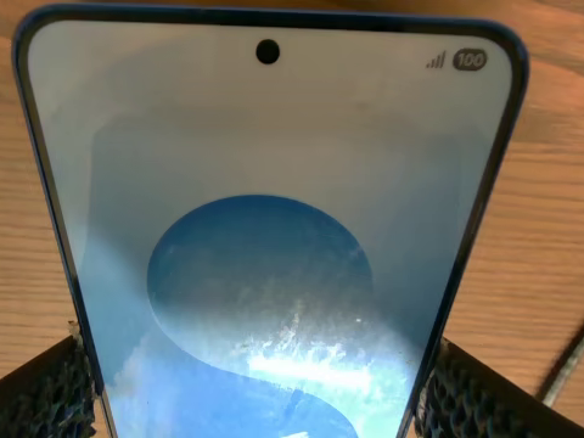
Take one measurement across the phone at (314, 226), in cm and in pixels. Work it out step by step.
Actual size ≈ 7.6 cm
Opposite edges: (53, 219), (475, 231)
Size in pixels = √((475 − 53)² + (231 − 219)²) = 422 px
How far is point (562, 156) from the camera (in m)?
0.124
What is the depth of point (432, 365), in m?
0.085
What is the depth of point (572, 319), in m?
0.149
